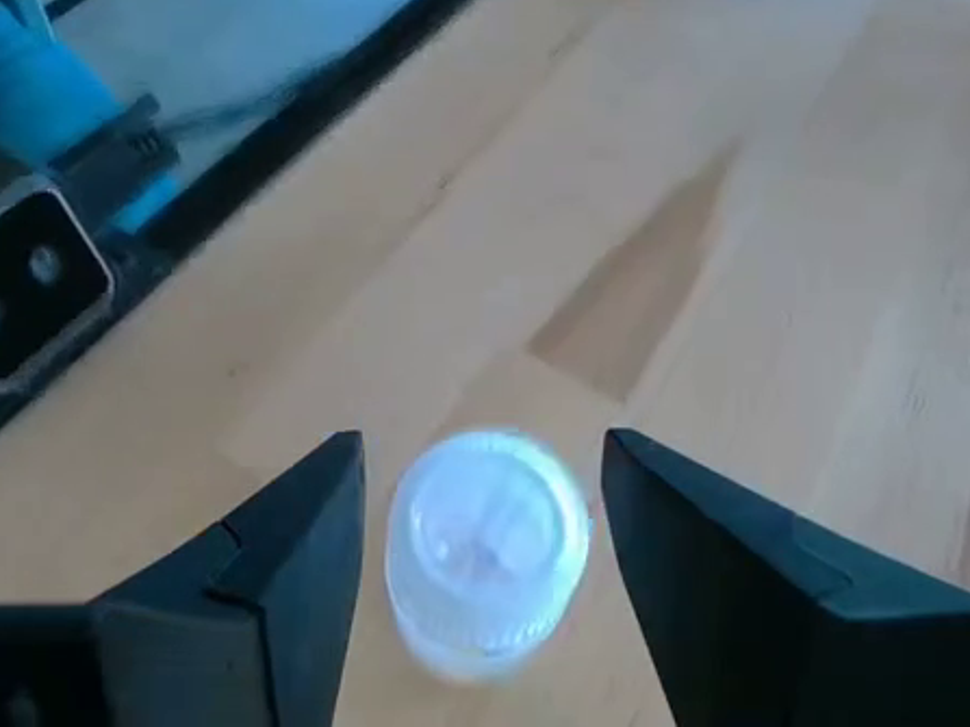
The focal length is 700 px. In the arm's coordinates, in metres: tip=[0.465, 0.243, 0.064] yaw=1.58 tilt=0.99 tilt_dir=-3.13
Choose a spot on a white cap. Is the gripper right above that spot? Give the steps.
White cap: pixel (489, 513)
Going straight down, the gripper lands at: (493, 469)
Gap right in the image ≈ 0.000 m
Gap up in the image ≈ -0.006 m
Image right, in the arm's axes = (cos(yaw), sin(yaw)) = (cos(1.58), sin(1.58)) = (-0.009, 1.000)
Image up, in the arm's axes = (-sin(yaw), cos(yaw)) = (-1.000, -0.009)
Move = gap right * image right + gap up * image up = 0.000 * (-0.009, 1.000) + (-0.006) * (-1.000, -0.009) = (0.006, 0.000) m
New position = tip + move = (0.465, 0.243) + (0.006, 0.000) = (0.471, 0.243) m
Distance to move = sqrt(0.006^2 + 0.000^2) = 0.006 m
Lined up (within 0.02 m)? 0.006 < 0.02, so yes
